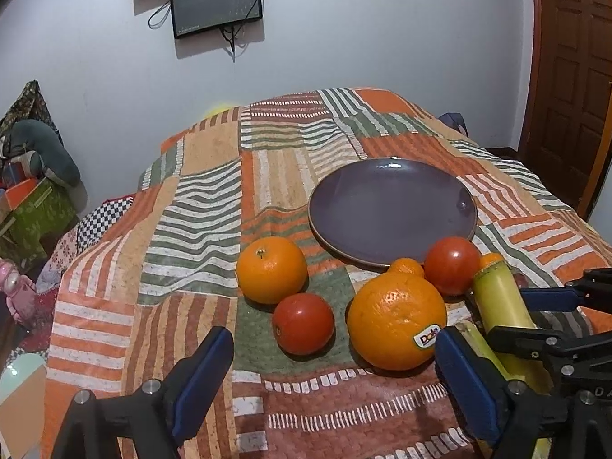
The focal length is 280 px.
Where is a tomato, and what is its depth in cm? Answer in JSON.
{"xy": [303, 320], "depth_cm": 18.4}
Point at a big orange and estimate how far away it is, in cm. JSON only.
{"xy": [396, 317], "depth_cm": 15.9}
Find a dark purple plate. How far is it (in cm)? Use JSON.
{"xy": [378, 211], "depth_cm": 31.3}
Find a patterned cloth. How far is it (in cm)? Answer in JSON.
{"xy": [323, 452], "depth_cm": 12.7}
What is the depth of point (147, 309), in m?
0.231
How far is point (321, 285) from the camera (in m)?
0.250
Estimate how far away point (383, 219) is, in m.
0.302
